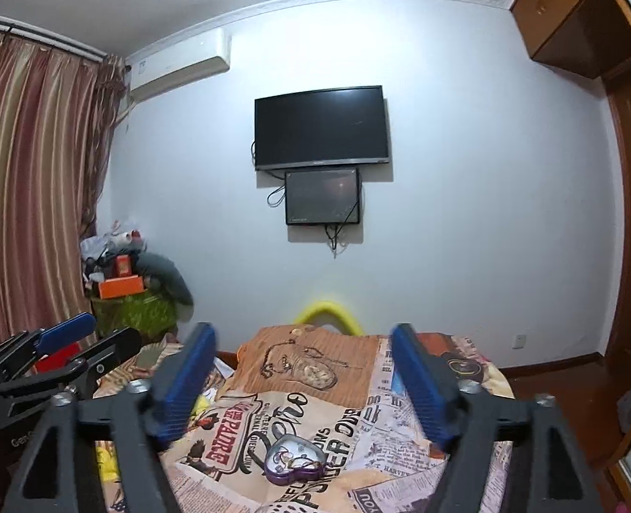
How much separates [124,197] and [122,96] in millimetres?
902

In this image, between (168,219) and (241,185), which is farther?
(168,219)

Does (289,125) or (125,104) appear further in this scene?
(125,104)

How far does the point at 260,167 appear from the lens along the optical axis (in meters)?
1.508

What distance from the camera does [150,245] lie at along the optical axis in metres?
1.801

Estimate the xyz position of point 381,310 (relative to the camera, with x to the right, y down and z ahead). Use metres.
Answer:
(0.363, 0.298, 1.549)

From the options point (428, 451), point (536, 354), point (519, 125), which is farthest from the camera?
point (536, 354)

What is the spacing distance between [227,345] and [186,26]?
7.723 ft

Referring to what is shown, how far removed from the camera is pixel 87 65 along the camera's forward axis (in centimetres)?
130.1

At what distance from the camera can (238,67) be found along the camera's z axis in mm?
1525

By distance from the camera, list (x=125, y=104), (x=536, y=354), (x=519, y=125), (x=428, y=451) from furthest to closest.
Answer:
(x=125, y=104), (x=536, y=354), (x=519, y=125), (x=428, y=451)

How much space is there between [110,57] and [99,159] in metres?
0.899

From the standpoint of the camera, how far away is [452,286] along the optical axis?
145.0 centimetres

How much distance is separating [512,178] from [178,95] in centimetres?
220.4

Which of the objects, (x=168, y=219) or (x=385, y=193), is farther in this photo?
(x=168, y=219)

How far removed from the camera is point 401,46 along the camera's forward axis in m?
1.310

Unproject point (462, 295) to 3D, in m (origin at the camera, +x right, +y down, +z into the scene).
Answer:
(0.816, 0.216, 1.445)

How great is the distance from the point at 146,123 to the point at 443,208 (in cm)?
208.8

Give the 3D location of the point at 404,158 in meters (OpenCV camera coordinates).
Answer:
(0.474, -0.515, 1.416)

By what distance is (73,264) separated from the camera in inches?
53.95

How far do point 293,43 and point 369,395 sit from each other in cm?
186.0

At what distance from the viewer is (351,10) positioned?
1322mm

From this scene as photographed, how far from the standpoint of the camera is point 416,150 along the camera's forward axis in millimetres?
1396
